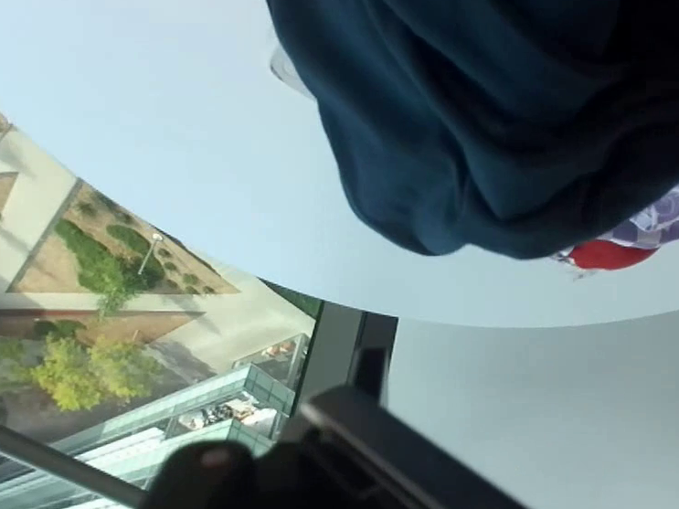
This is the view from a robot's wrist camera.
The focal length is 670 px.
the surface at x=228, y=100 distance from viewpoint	64.1 cm.
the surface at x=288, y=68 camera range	40.7 cm.
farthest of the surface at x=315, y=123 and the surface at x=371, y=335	The surface at x=371, y=335.
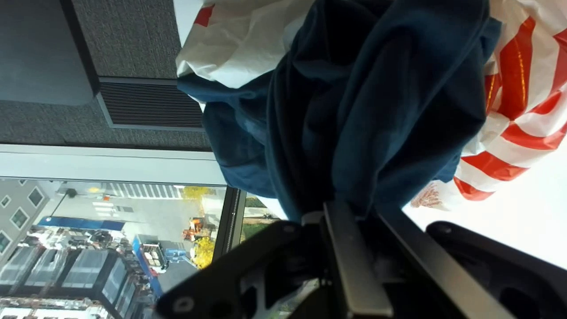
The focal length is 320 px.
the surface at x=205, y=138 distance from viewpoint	146.5 cm.
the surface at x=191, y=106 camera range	133.6 cm.
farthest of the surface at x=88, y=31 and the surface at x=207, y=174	The surface at x=207, y=174.
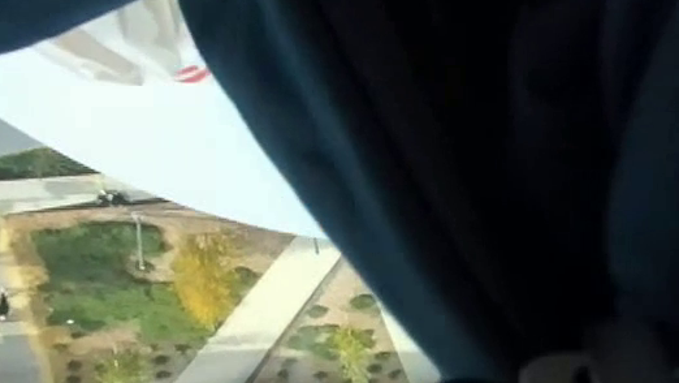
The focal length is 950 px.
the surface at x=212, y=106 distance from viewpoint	60.6 cm.
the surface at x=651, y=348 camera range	12.3 cm.
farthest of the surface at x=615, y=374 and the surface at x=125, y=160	The surface at x=125, y=160.
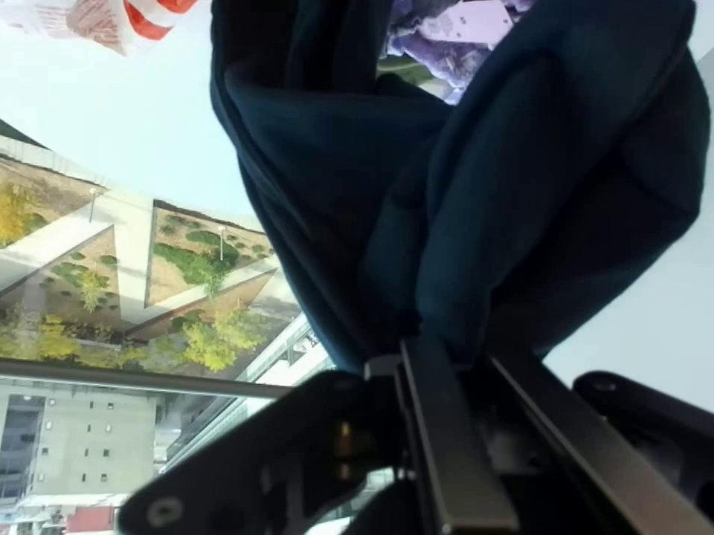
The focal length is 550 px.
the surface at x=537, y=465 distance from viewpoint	10.5 cm.
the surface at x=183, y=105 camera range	68.2 cm.
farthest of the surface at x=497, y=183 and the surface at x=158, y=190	The surface at x=158, y=190.
